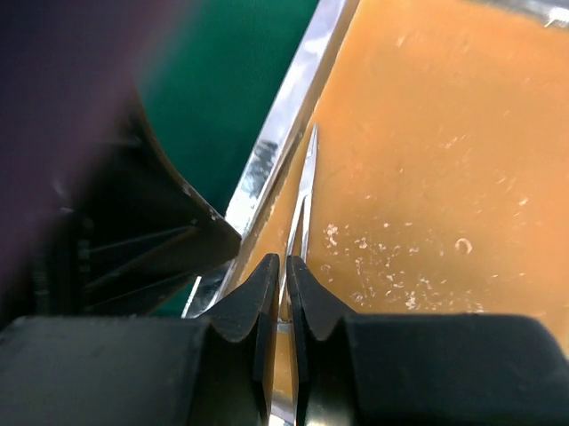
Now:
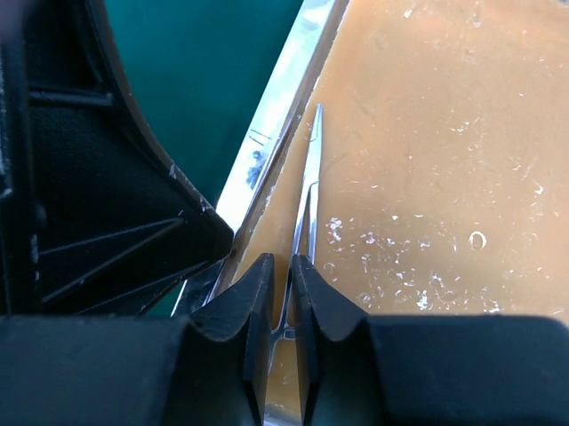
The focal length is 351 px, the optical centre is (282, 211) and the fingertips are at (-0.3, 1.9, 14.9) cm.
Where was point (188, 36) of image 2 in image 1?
[205, 66]
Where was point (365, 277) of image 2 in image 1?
[358, 278]
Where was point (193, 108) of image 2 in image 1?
[208, 128]
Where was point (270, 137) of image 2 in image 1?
[274, 153]
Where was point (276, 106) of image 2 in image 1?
[278, 126]
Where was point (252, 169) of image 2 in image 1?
[258, 181]
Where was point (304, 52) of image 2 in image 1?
[304, 79]
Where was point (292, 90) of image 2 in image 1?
[294, 112]
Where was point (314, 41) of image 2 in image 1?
[314, 68]
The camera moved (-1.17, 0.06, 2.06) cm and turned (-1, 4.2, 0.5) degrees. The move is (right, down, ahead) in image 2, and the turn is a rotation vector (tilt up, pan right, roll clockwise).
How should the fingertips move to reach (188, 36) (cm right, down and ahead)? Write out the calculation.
In image 1: (205, 66)
Lens distortion: small
With the camera's turn undone = (205, 66) rotated by (1, -4.2, -0.5) degrees = (176, 57)
Shift in y = 57 - 36 = 21 px
Pixels from centre = 57 - 211 = -154 px
Depth = (focal length × move down - pixels from centre × move ahead) / shift = (351 × 0.06 - (-154) × 2.06) / 21 = (21.06 - (-317.24)) / 21 = 338.3 / 21 = 16.1 cm
Right of the camera = (x - centre x) × depth / focal length = (188 - 282) × 16.1 / 351 = -4.3 cm
Down from the camera = (y - centre y) × depth / focal length = (36 - 211) × 16.1 / 351 = -8.0 cm
From the fingertips = (right, down, depth) - fingertips = (-4.3, -8.0, 16.1) - (-0.3, 1.9, 14.9) = (-4.0, -9.9, 1.2) cm
Between the fingers? no
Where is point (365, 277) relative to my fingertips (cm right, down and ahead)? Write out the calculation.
In image 1: (358, 278)
Lens distortion: small
With the camera's turn undone = (358, 278) rotated by (1, -4.2, -0.5) degrees = (332, 270)
Shift in x = 332 - 365 = -33 px
Pixels from centre = 332 - 282 = 50 px
Depth = (focal length × move right - pixels from centre × move ahead) / shift = (351 × (-1.17) - 50 × 2.06) / (-33) = (-410.67 - 103) / (-33) = -513.67 / (-33) = 15.6 cm
Right of the camera = (x - centre x) × depth / focal length = (365 - 282) × 15.6 / 351 = 3.7 cm
Down from the camera = (y - centre y) × depth / focal length = (277 - 211) × 15.6 / 351 = 2.9 cm
From the fingertips = (right, down, depth) - fingertips = (3.7, 2.9, 15.6) - (-0.3, 1.9, 14.9) = (4.0, 1.0, 0.7) cm
Between the fingers? maybe
